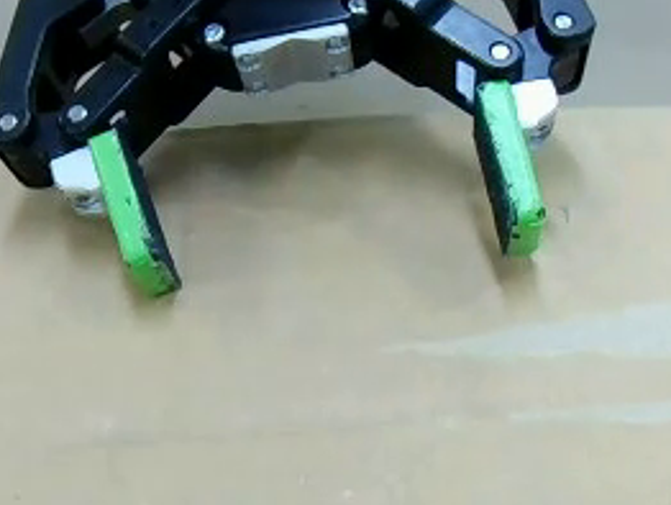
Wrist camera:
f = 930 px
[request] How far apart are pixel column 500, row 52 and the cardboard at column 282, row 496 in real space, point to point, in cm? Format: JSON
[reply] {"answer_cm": 11.9}
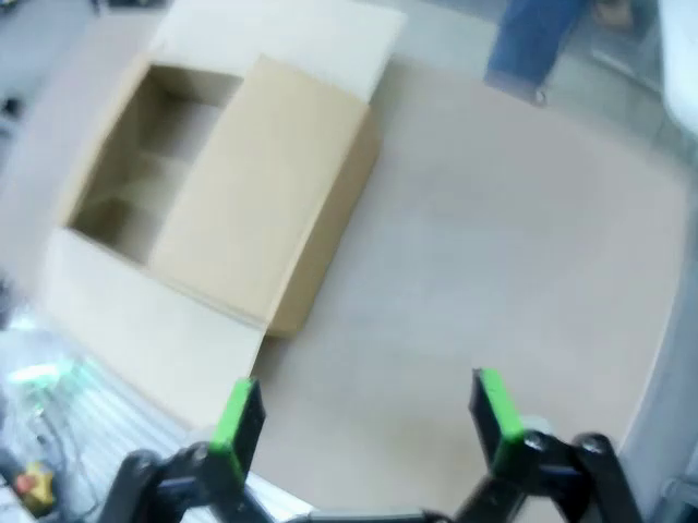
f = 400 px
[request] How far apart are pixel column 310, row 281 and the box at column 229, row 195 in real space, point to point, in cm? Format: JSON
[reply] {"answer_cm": 12.4}
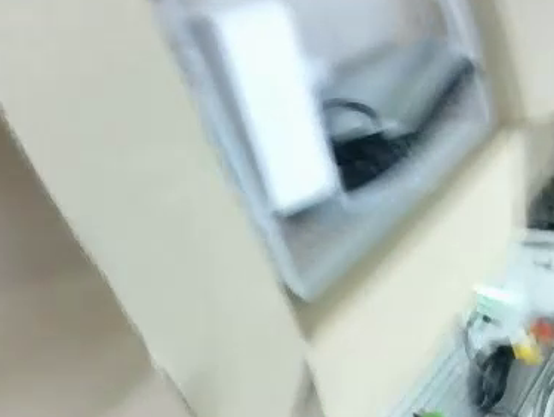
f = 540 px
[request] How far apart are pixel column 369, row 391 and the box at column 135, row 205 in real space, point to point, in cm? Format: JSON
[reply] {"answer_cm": 25.4}
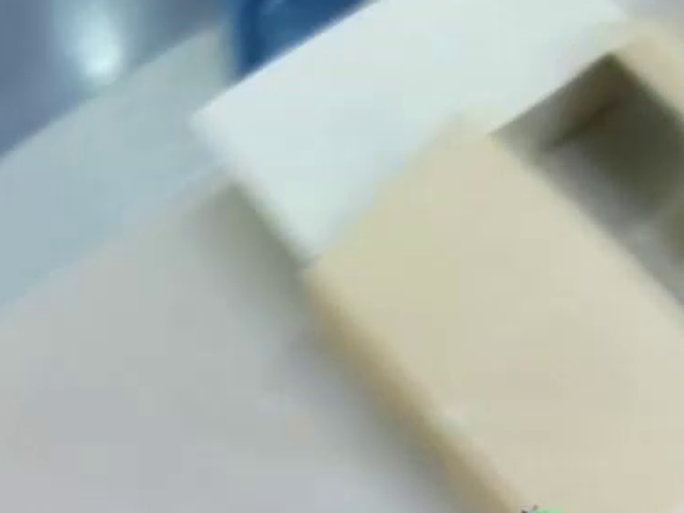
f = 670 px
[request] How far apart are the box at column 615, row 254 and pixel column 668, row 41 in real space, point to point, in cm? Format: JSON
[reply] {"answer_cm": 23.0}
